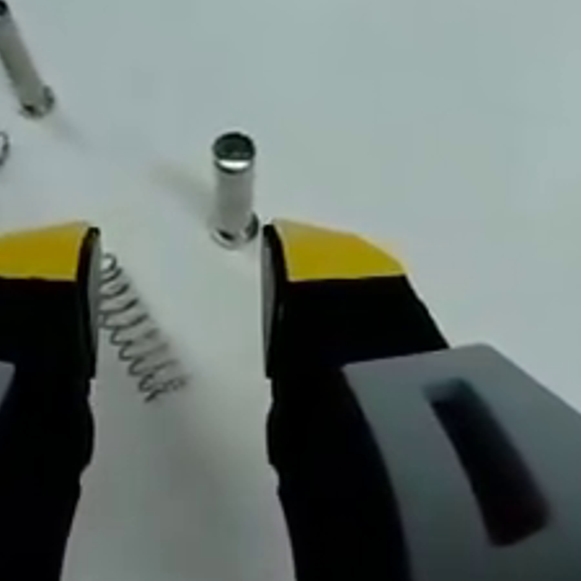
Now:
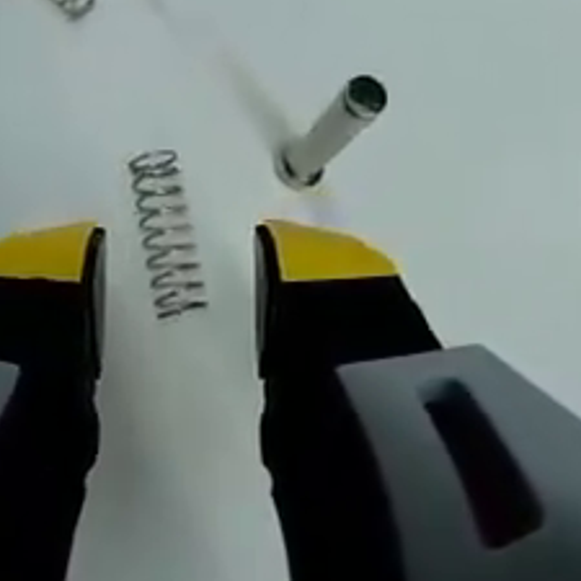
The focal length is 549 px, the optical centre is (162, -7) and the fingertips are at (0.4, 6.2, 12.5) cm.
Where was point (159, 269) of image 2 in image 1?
[131, 358]
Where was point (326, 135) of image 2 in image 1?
[231, 195]
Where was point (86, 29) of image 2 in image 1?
[9, 174]
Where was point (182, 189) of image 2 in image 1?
[130, 285]
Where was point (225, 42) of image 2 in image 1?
[137, 142]
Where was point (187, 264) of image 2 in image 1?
[154, 349]
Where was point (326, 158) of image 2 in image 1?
[248, 212]
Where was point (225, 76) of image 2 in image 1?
[148, 173]
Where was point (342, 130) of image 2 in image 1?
[236, 187]
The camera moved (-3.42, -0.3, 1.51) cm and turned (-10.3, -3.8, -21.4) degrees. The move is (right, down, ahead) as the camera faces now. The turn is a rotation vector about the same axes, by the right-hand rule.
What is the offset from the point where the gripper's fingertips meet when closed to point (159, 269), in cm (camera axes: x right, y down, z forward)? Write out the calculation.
Same point in image 1: (131, 358)
Lens distortion: too large to triangulate
Estimated depth ≈ 14.8 cm
Right of the camera ≈ -0.1 cm
Down from the camera ≈ 8.2 cm
Offset = (right, down, depth) - fingertips = (-0.1, 8.2, 14.8) - (0.4, 6.2, 12.5) = (-0.5, 2.0, 2.3) cm
Between the fingers? no
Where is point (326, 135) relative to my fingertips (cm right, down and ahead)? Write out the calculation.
Same point in image 1: (231, 195)
Lens distortion: too large to triangulate
Estimated depth ≈ 14.2 cm
Right of the camera ≈ 4.5 cm
Down from the camera ≈ 3.9 cm
Offset = (right, down, depth) - fingertips = (4.5, 3.9, 14.2) - (0.4, 6.2, 12.5) = (4.1, -2.3, 1.7) cm
Between the fingers? no
